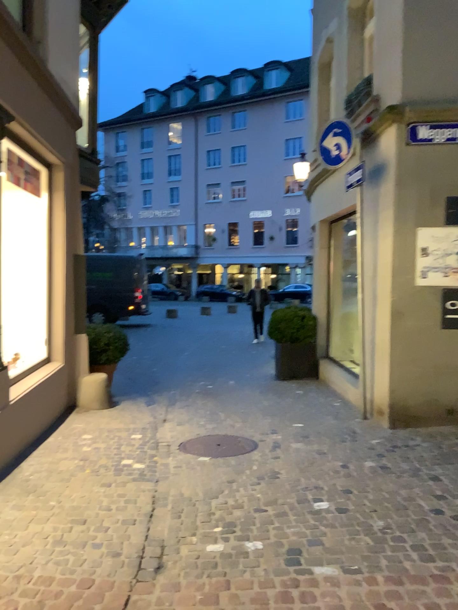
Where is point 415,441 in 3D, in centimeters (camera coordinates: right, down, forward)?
(166, 127, 448)

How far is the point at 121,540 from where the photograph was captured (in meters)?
2.78

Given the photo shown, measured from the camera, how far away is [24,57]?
395 centimetres

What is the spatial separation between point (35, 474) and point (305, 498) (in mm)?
2015

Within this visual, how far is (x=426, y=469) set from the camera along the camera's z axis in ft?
12.4

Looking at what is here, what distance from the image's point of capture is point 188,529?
2926 mm

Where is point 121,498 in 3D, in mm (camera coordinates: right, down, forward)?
(-716, 1345, 3387)

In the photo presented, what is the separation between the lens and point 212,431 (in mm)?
4969

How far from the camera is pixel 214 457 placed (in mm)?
4223

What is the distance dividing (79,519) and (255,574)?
119 cm

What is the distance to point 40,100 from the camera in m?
4.60

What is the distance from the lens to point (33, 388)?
14.9 ft

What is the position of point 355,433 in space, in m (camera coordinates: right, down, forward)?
(1.20, 1.27, 4.73)

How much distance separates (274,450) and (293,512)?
1264 mm

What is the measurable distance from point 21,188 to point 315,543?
3846mm

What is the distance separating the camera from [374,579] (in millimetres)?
2359
